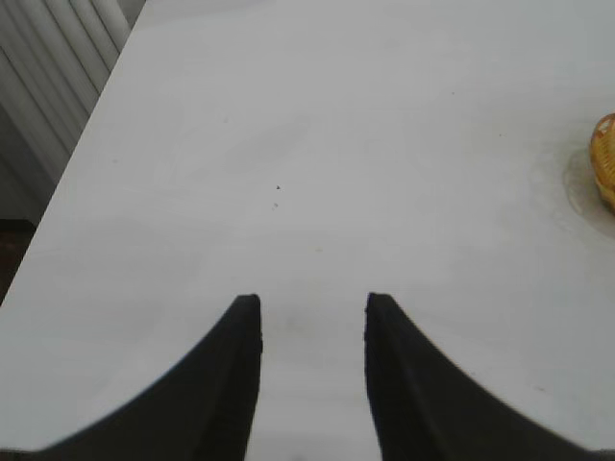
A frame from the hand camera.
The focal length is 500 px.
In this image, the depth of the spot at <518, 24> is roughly fifty-nine centimetres.
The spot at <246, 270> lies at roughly forty-one centimetres from the camera.
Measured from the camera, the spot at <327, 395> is thirty-five centimetres away.
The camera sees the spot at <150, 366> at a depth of thirty-seven centimetres.
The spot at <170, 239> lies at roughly forty-three centimetres from the camera.
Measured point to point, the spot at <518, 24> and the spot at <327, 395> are forty-nine centimetres apart.
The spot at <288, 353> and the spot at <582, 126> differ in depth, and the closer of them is the spot at <288, 353>.
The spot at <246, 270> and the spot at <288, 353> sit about eight centimetres from each other.
